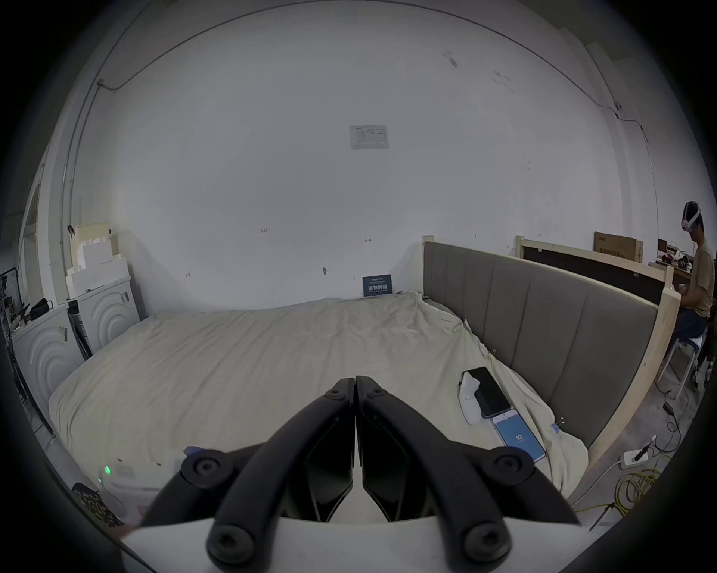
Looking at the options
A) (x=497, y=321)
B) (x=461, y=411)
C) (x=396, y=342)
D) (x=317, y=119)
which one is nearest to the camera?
(x=461, y=411)

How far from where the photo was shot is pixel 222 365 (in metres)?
0.621

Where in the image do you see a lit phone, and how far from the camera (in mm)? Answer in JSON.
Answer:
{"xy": [517, 436], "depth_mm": 288}

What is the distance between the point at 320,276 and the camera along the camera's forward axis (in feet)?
4.149

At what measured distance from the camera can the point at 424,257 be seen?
117.8 centimetres

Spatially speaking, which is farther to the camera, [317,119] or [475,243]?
[475,243]

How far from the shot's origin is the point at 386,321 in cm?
88.7

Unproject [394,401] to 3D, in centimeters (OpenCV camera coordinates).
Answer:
(1.5, 4.7, 7.8)

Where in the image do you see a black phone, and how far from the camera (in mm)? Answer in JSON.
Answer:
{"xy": [490, 391], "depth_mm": 421}

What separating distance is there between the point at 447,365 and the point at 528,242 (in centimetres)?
132.7

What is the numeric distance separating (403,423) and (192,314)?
156.5 centimetres

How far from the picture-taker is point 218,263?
1.174m

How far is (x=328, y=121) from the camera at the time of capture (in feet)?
3.325

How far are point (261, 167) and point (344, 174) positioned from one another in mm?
507

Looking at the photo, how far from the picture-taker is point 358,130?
3.433ft

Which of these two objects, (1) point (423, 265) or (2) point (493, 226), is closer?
(1) point (423, 265)

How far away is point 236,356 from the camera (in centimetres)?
68.7

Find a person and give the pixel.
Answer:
[698, 279]

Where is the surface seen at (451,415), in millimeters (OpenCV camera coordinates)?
(211, 294, 398)

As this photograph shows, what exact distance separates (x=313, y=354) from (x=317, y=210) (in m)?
0.819
